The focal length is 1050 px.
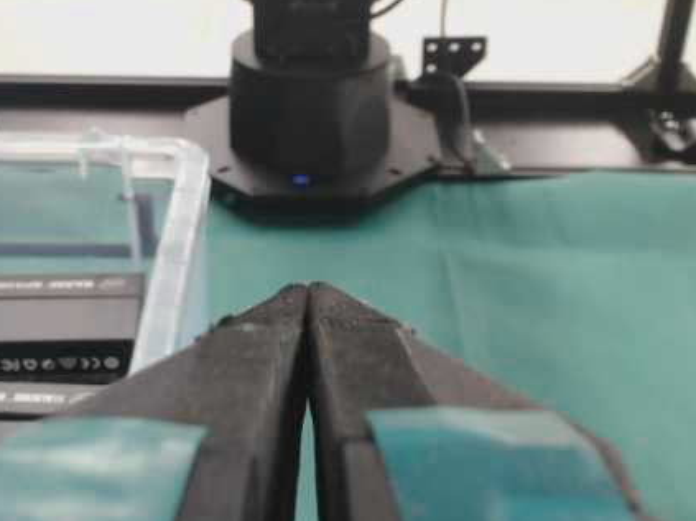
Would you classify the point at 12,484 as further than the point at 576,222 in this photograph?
No

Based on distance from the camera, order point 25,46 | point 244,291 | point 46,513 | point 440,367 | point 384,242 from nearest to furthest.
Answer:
1. point 46,513
2. point 440,367
3. point 244,291
4. point 384,242
5. point 25,46

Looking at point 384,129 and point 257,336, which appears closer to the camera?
point 257,336

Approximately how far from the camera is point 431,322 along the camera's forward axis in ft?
1.984

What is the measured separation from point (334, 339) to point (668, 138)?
2.276 ft

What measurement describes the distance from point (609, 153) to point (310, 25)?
257 millimetres

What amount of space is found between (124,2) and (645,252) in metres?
2.126

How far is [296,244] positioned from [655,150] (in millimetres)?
285

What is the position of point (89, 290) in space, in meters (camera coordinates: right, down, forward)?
(-0.105, 0.012, 0.420)

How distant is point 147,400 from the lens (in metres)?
0.112

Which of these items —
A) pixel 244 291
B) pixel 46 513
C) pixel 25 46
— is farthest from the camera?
pixel 25 46

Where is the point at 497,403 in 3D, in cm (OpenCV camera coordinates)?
(1.6, 1.5, 11.0)

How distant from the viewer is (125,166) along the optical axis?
17.41 inches

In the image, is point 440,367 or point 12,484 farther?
point 440,367

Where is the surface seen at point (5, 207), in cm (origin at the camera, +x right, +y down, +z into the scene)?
(-15.0, -2.3, 45.1)

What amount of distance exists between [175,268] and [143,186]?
8.2 cm

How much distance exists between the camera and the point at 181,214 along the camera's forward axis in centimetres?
41.0

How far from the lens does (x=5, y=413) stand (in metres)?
0.361

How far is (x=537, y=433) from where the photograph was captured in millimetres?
101

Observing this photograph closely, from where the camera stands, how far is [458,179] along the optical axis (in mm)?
723

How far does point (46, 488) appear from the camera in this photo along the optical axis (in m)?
0.091

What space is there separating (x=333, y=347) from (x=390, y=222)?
22.06 inches

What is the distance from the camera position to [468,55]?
789 millimetres
